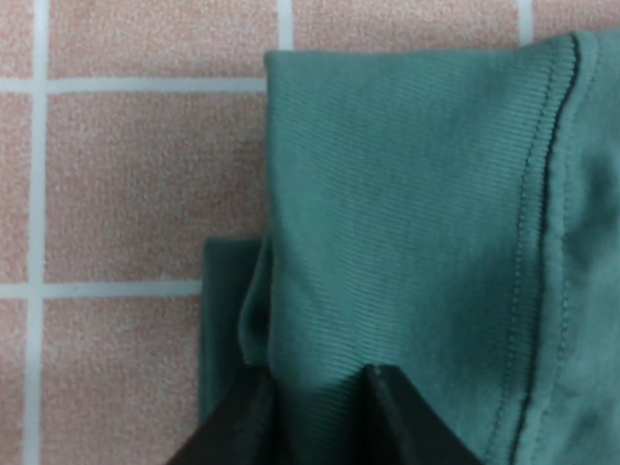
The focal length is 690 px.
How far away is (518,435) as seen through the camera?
0.407 ft

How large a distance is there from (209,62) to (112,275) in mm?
47

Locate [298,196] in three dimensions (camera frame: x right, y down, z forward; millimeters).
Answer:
(-2, -6, 121)

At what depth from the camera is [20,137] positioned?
5.36 inches

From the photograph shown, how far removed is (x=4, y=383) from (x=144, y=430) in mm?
27

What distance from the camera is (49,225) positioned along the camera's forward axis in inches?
5.25

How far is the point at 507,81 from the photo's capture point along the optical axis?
0.13 meters

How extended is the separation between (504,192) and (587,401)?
41mm

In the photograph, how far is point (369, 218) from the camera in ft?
0.41

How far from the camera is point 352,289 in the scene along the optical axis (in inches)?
4.71

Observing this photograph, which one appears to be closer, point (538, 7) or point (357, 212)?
point (357, 212)

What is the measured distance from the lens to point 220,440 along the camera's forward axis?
0.09 metres

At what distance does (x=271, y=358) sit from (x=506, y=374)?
44 mm

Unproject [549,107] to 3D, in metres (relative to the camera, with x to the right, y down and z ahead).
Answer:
(0.045, -0.023, 0.131)

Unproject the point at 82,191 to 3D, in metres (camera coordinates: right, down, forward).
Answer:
(-0.044, -0.008, 0.135)

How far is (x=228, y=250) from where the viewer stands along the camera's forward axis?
133mm

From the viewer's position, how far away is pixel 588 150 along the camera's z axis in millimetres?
134

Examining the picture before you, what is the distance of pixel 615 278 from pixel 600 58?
0.04m

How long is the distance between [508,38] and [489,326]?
0.06 m
